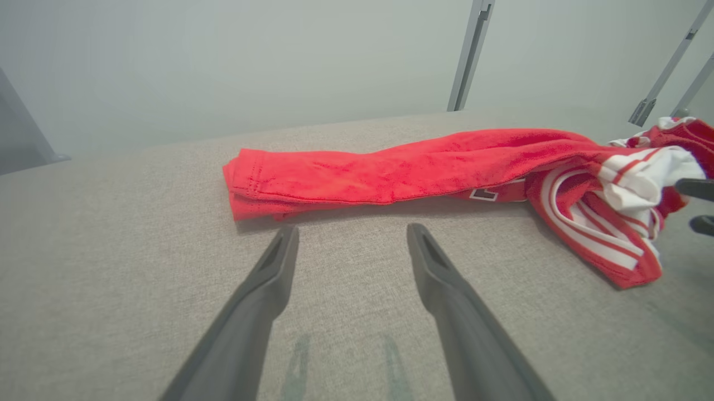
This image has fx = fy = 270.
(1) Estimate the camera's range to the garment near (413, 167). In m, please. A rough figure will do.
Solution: 0.23
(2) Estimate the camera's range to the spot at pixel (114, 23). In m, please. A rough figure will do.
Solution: 0.45
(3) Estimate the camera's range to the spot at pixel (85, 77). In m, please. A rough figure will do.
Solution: 0.48
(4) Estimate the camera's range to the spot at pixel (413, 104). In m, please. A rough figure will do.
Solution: 0.74
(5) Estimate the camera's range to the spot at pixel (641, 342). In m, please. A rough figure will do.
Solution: 0.16
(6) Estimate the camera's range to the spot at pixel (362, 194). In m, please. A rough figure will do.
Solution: 0.21
